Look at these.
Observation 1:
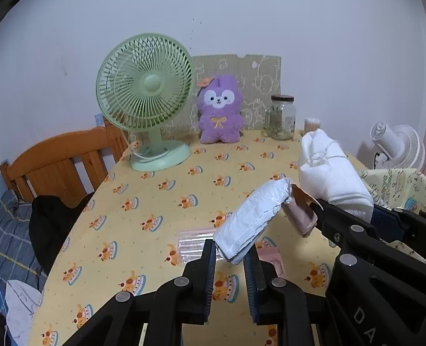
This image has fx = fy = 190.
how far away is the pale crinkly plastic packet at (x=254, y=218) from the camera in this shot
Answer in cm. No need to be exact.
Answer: Roughly 10 cm.
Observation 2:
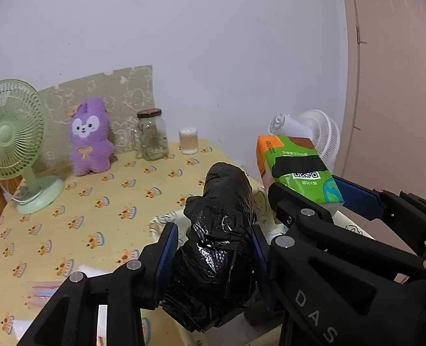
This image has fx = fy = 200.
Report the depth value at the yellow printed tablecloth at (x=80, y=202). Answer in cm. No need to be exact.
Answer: Roughly 37 cm.
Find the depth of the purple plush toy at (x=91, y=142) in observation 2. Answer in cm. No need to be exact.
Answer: Roughly 46 cm.
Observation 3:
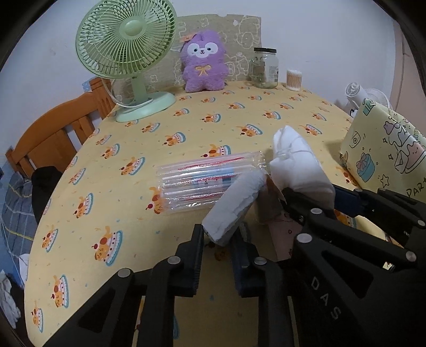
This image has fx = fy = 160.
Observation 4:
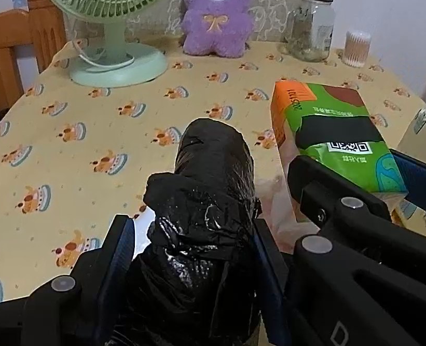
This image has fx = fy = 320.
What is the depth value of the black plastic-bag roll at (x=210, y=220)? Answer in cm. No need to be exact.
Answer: Roughly 9 cm.
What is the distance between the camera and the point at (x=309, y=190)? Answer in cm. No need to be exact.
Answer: Roughly 11 cm.
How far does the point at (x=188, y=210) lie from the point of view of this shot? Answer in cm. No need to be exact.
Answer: Roughly 9 cm.
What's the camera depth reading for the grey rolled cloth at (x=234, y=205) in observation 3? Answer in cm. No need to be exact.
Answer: Roughly 10 cm.
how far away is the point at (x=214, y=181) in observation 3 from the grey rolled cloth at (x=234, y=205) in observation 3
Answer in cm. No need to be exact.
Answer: Roughly 5 cm.
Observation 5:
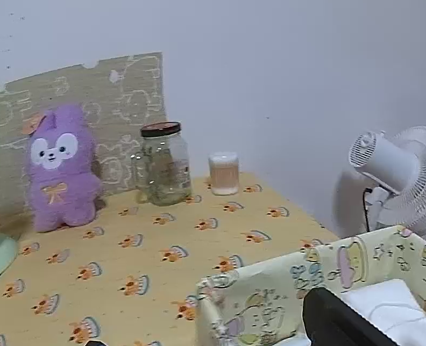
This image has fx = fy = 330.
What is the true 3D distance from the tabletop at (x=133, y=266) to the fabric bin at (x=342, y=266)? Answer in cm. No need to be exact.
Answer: Roughly 27 cm.
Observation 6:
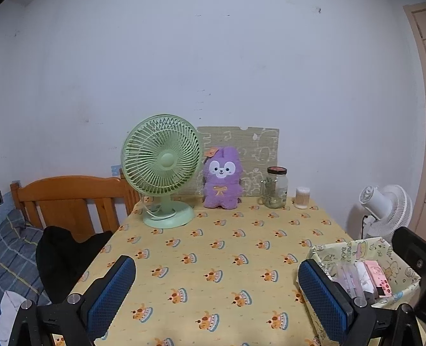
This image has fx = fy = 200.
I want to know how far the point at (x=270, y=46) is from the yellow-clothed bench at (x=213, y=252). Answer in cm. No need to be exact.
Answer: Roughly 76 cm.
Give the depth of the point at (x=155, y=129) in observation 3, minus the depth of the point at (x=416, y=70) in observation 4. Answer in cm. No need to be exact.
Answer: -47 cm.
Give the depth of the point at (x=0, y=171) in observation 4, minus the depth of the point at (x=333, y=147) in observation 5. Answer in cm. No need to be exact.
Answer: -52 cm.
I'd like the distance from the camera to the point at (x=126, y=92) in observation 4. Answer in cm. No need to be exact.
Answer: Roughly 45 cm.
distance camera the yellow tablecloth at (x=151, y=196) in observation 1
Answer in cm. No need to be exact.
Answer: Roughly 36 cm.
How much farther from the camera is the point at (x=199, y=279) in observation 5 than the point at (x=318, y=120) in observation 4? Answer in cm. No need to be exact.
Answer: 23 cm.
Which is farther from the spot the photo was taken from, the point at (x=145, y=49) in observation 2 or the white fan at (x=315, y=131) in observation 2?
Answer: The white fan at (x=315, y=131) in observation 2.
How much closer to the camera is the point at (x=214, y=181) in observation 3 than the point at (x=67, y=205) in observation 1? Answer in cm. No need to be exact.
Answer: 58 cm.
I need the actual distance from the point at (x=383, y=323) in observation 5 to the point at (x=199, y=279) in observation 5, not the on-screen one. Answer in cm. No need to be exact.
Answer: Roughly 22 cm.
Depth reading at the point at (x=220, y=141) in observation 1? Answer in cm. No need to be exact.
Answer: Roughly 58 cm.
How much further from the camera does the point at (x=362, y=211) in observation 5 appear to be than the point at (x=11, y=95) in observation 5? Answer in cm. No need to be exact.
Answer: Roughly 37 cm.
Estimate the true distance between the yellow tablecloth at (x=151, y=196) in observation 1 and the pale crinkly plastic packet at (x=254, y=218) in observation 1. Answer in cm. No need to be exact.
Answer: Roughly 31 cm.
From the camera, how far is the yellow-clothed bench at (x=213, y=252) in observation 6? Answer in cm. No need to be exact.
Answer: Roughly 44 cm.
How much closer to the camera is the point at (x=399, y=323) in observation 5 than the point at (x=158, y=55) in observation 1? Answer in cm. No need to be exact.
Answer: 13 cm.
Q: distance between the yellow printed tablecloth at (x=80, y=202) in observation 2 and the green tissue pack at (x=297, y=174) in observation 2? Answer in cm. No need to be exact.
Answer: Roughly 44 cm.
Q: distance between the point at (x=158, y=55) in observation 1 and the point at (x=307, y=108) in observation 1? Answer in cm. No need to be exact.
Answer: Roughly 55 cm.
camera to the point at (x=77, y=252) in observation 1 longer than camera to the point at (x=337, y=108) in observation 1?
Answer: No.
